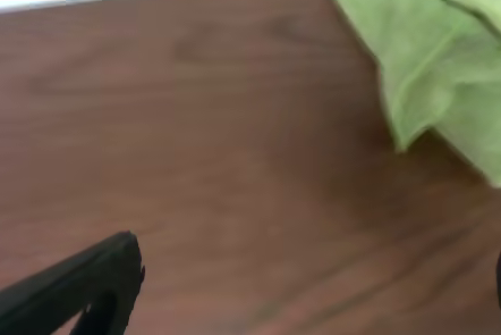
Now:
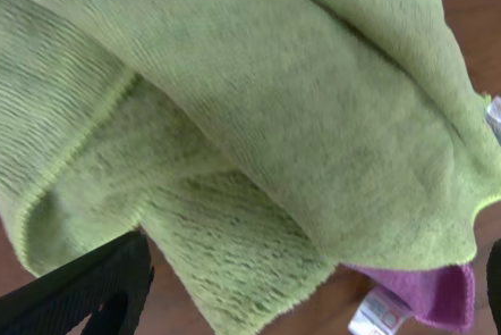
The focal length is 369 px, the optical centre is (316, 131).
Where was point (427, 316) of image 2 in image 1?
out of view
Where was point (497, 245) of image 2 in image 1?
on the gripper
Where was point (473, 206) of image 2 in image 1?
out of view
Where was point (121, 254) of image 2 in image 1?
on the gripper
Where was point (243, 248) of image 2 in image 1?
out of view
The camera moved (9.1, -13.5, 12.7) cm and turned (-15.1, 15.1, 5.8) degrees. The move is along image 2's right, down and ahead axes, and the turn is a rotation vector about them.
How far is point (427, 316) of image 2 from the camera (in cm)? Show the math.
Same point in image 1: out of view, so can't triangulate
Depth ~ 18.1 cm
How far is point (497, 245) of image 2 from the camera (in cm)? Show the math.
Same point in image 1: it moves with the camera, so can't triangulate
Depth ~ 9.0 cm
